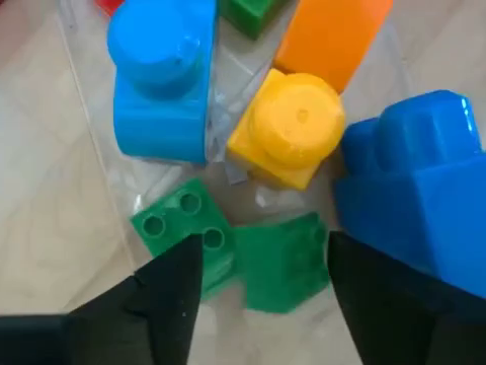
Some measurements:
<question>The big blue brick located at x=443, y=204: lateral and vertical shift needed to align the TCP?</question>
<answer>Right: 4.2 centimetres; up: 2.3 centimetres.</answer>
